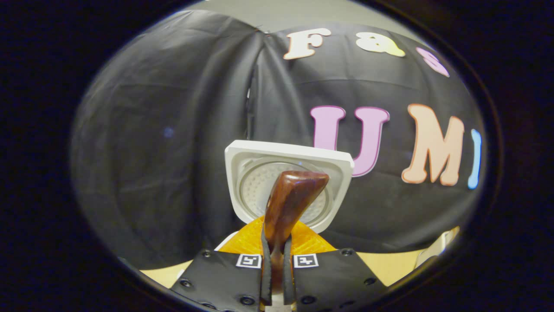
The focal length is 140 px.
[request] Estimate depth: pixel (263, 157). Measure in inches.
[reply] I'd say 8.4 in.
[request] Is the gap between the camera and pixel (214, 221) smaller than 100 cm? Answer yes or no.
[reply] Yes.
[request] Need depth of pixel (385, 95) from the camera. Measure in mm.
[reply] Its depth is about 344 mm.
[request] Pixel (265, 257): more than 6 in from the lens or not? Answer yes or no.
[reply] No.
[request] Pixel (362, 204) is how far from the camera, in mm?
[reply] Approximately 437 mm.
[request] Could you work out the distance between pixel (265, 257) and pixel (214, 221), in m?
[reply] 0.657 m
